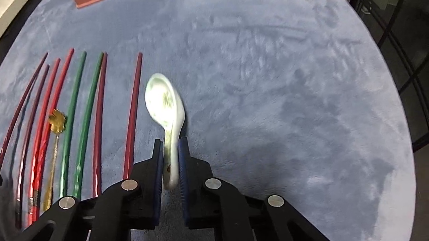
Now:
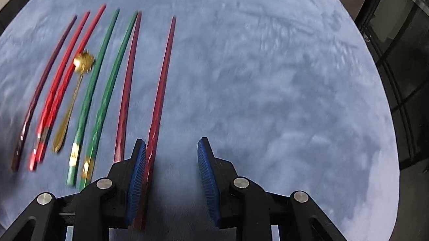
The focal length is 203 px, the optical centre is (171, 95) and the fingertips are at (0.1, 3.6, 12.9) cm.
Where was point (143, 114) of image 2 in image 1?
[115, 177]
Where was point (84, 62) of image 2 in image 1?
[57, 121]
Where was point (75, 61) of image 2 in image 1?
[50, 120]
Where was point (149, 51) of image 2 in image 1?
[116, 101]
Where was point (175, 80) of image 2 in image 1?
[144, 133]
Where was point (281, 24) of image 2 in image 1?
[265, 35]
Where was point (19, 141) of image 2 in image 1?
[17, 203]
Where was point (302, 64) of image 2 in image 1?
[294, 86]
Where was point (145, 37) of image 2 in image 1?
[112, 84]
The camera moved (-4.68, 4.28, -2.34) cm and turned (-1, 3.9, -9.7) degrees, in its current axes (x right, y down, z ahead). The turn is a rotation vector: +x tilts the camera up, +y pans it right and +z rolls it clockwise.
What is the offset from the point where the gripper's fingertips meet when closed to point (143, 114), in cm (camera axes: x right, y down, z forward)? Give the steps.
Match in image 1: (115, 177)
Lens distortion: too large to triangulate
Estimated depth ≈ 18.8 cm
Right of the camera = (x - centre x) * depth / focal length = (143 - 171) * 18.8 / 203 = -2.6 cm
Down from the camera = (y - centre y) * depth / focal length = (114 - 95) * 18.8 / 203 = 1.8 cm
Offset = (right, down, depth) - fingertips = (-2.6, 1.8, 18.8) - (0.1, 3.6, 12.9) = (-2.7, -1.8, 5.9) cm
Between the fingers? no
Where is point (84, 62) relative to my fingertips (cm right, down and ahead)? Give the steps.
Match in image 1: (57, 121)
Lens distortion: too large to triangulate
Estimated depth ≈ 21.4 cm
Right of the camera ≈ -9.9 cm
Down from the camera ≈ -3.9 cm
Offset = (right, down, depth) - fingertips = (-9.9, -3.9, 21.4) - (0.1, 3.6, 12.9) = (-10.0, -7.5, 8.5) cm
Between the fingers? no
